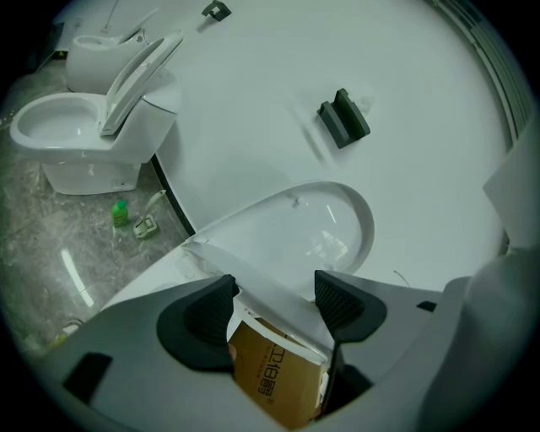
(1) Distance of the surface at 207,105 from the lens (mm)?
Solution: Roughly 476 mm from the viewpoint.
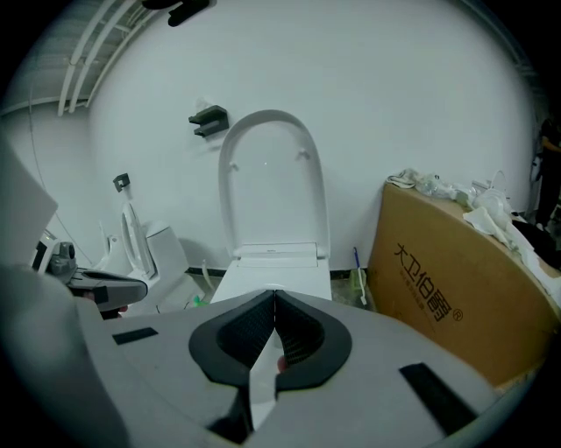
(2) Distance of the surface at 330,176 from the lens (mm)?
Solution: Roughly 576 mm from the viewpoint.
